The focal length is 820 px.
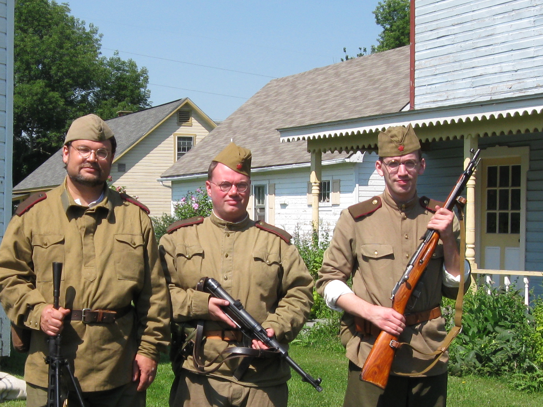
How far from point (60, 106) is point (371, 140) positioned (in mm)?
45828

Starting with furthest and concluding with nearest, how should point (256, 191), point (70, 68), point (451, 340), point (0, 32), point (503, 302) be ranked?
point (70, 68) > point (256, 191) > point (503, 302) > point (0, 32) > point (451, 340)

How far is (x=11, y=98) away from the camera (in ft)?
27.5

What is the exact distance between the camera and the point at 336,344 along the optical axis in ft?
39.3

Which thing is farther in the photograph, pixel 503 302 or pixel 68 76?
pixel 68 76

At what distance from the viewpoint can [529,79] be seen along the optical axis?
1284 cm

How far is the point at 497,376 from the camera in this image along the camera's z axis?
974 centimetres

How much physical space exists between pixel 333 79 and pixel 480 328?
16825 mm

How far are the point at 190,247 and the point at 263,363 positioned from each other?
2.33 ft

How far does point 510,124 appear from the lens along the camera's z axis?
1089 centimetres

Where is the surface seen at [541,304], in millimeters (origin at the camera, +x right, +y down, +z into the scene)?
(3184, 1210, 10044)

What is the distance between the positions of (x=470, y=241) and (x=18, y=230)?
8.46m

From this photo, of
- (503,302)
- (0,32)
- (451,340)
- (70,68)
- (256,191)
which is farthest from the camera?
(70,68)

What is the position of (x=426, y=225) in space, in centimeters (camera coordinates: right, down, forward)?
(78, 11, 425)

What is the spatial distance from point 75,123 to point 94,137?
12cm

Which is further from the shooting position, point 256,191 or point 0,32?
point 256,191

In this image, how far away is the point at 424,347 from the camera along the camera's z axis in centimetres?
414

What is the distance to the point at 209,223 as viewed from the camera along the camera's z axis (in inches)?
172

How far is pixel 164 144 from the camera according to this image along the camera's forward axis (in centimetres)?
3856

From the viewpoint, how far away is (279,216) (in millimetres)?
24142

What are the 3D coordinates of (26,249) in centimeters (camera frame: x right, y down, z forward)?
(-121, 23, 394)

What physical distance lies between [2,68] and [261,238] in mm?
5163

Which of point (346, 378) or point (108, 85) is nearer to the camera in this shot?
point (346, 378)
